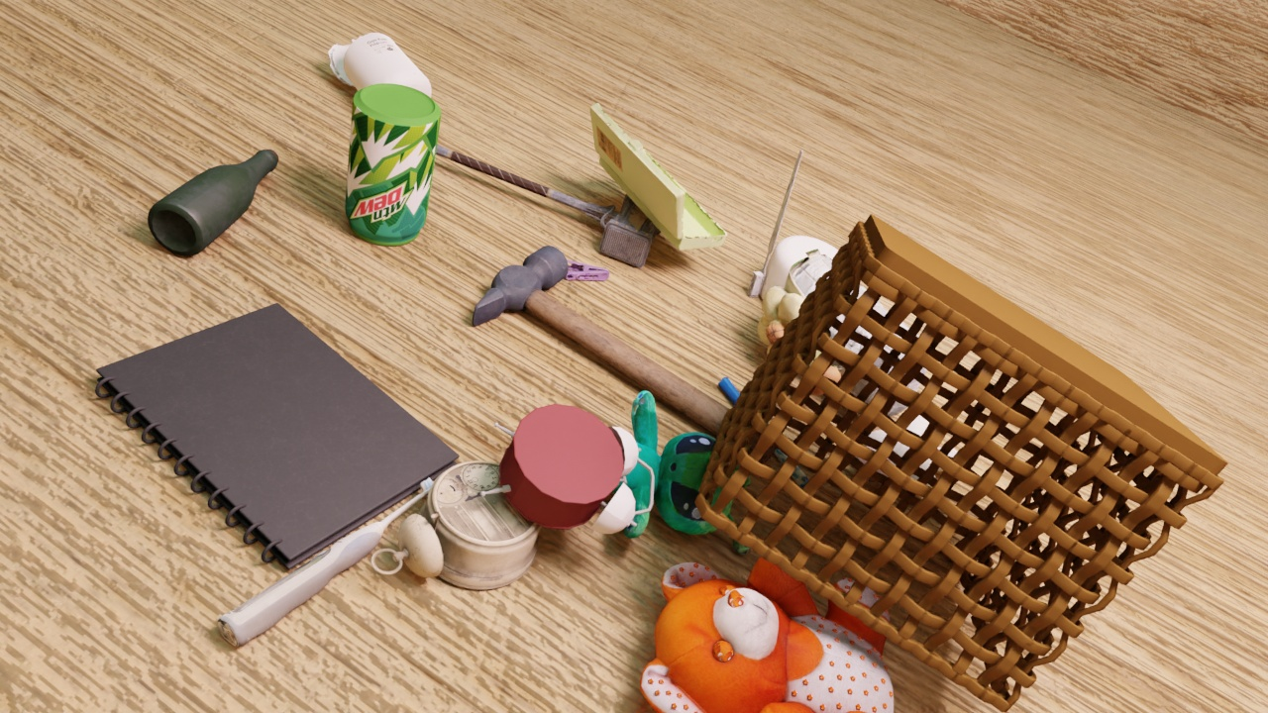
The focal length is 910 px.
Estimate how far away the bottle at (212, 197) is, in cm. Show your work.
Edges: (155, 239), (278, 156)
Actual size: about 14.4 cm
Size in pixels = sqrt((278 - 155)^2 + (239 - 156)^2) = 148 px
Distance = focal length * actual size / size in pixels = 910 * 14.4 / 148 = 88.5 cm
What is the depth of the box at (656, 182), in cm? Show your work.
Edges: (590, 110), (720, 245)
Actual size: about 21.3 cm
Size in pixels = sqrt((720 - 590)^2 + (245 - 110)^2) = 187 px
Distance = focal length * actual size / size in pixels = 910 * 21.3 / 187 = 103.7 cm
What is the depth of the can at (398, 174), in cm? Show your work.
Edges: (398, 84), (385, 246)
Actual size: about 16.3 cm
Size in pixels = sqrt((398 - 385)^2 + (246 - 84)^2) = 163 px
Distance = focal length * actual size / size in pixels = 910 * 16.3 / 163 = 91.0 cm
